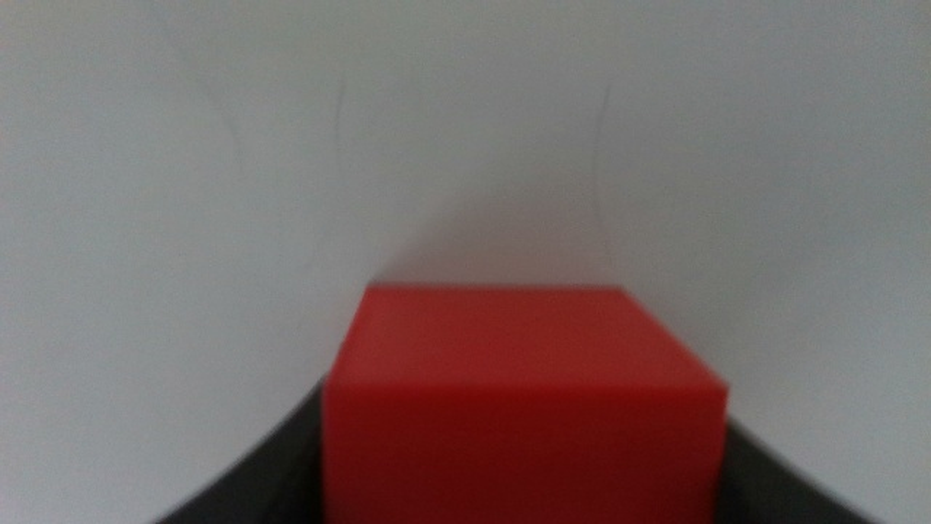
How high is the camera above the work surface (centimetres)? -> 13 cm
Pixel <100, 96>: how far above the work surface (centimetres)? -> 0 cm
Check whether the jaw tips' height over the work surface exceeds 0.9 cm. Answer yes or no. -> yes
